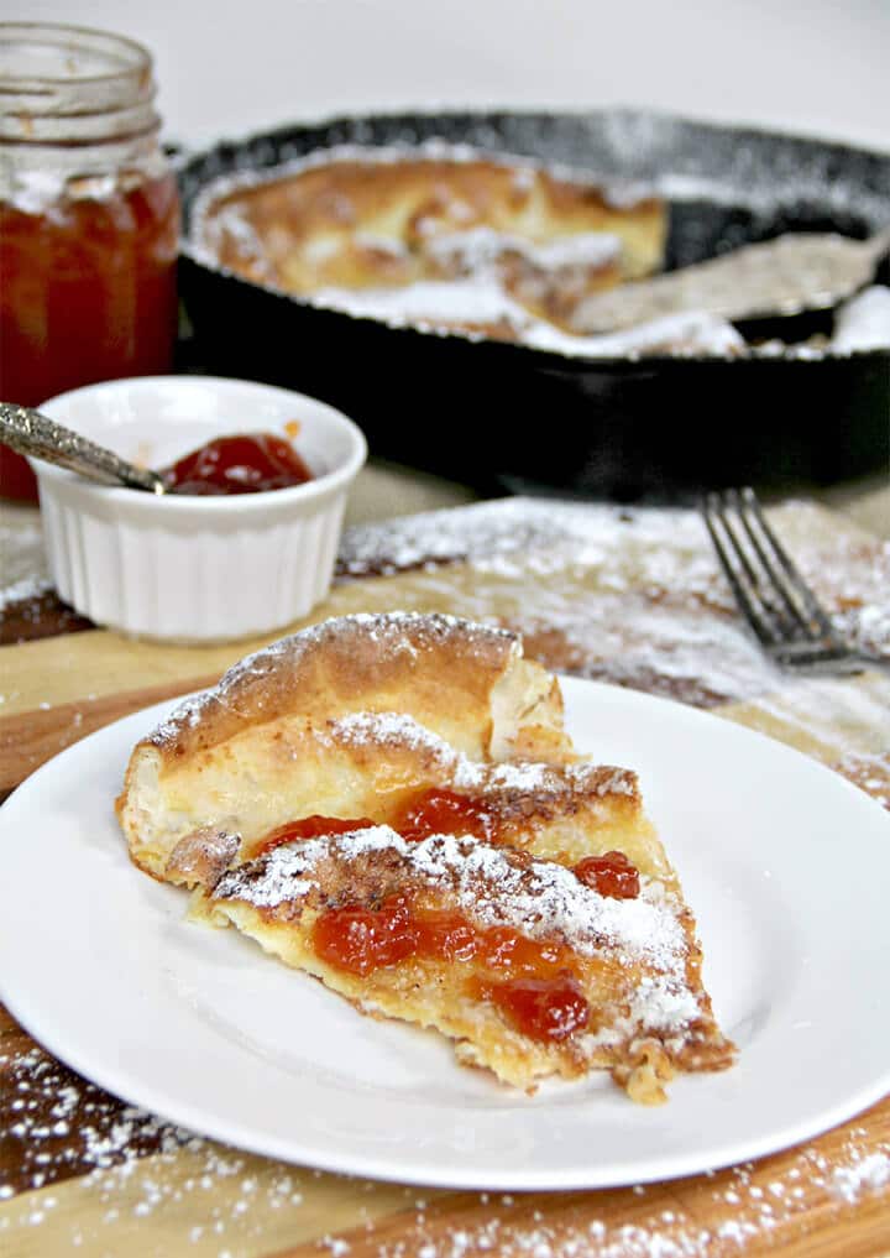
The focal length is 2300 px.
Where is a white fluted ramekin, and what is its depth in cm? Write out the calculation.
Location: (195, 534)
Endpoints: (45, 525), (346, 500)
Size in the image = sqrt((346 - 45)**2 + (525 - 500)**2) = 302 px
Real size ~ 8.2 cm
Distance from the camera = focal length * real size / size in the image = 2300 * 8.2 / 302 = 62.5 cm
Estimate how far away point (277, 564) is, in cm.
62.2
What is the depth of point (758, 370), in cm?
69.3
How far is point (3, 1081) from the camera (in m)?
0.470
